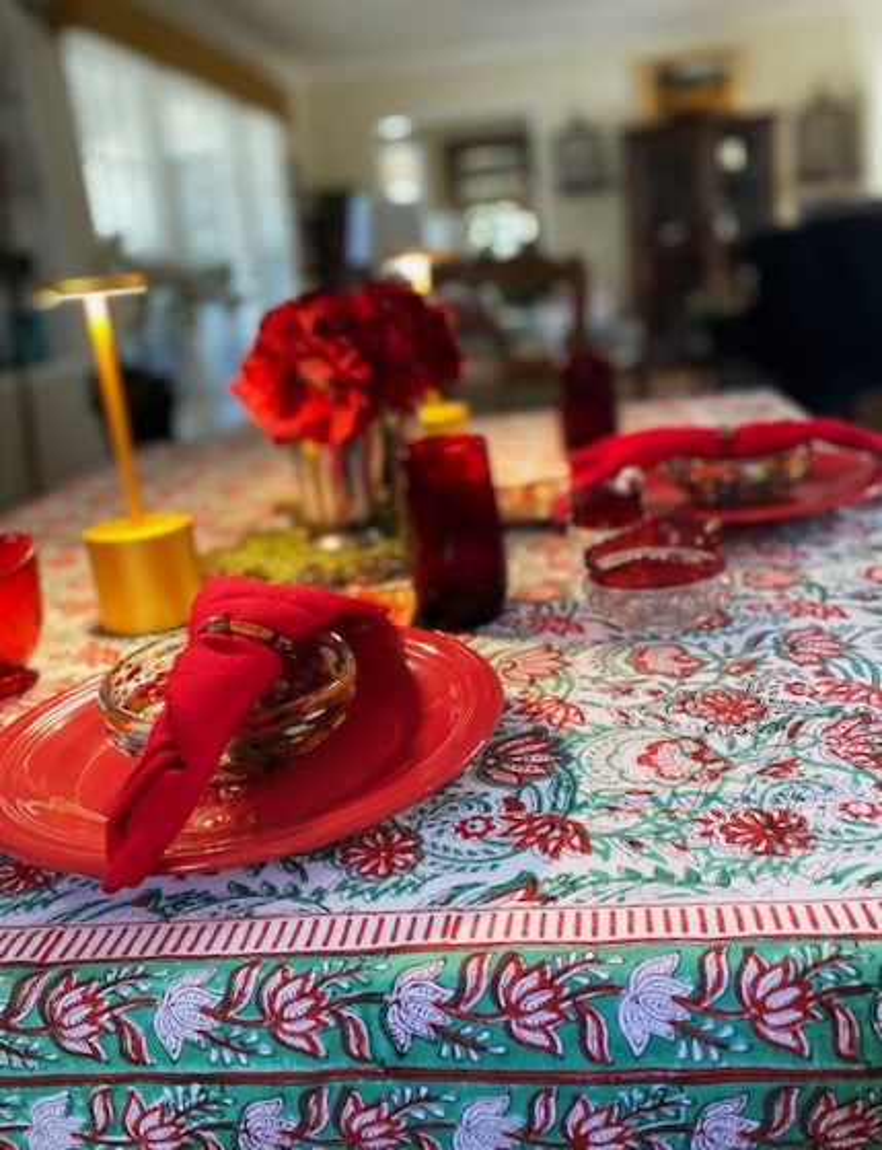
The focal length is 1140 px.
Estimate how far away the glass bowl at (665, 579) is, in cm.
85.1
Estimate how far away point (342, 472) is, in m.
1.18
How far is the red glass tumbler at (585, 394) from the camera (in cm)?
151.4
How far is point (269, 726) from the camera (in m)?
0.62
